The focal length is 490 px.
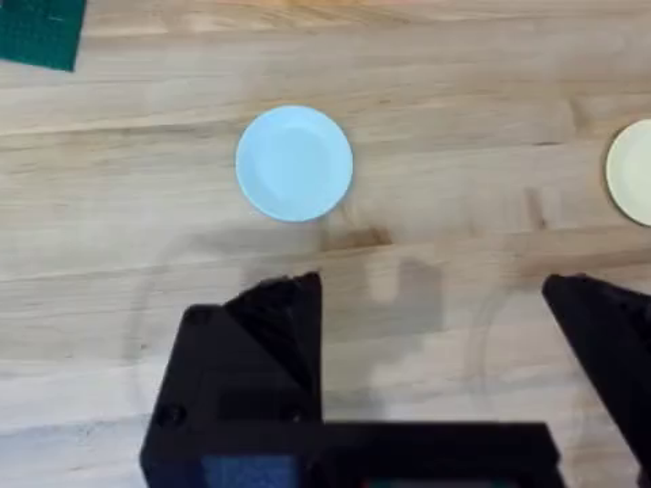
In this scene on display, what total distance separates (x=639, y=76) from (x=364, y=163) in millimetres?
317

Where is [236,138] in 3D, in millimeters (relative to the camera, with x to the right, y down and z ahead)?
(-88, -104, 489)

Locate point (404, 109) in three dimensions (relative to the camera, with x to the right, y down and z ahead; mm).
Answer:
(81, -138, 508)

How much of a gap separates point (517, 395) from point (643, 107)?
0.34 meters

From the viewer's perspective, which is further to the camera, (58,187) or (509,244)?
(509,244)

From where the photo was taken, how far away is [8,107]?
0.47 metres

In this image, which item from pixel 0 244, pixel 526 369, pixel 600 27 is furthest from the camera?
pixel 600 27

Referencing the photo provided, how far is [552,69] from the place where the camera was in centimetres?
52.7

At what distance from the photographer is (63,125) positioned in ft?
1.55

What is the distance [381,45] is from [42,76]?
33.5 centimetres

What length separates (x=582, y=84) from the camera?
1.737 feet

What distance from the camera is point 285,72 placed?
499 mm

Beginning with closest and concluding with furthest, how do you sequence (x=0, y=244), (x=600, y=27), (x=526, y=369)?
(x=0, y=244)
(x=526, y=369)
(x=600, y=27)

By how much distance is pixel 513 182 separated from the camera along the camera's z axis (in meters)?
0.51

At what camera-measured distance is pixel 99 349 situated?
1.521 feet

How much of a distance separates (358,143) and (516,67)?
7.41 inches

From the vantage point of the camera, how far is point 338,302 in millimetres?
488

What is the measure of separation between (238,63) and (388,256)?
9.67 inches

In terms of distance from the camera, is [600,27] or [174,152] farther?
[600,27]

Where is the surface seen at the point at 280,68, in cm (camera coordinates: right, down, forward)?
(-4.6, -17.7, 49.9)

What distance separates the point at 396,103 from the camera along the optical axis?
508 mm

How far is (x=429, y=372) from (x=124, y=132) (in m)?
0.38
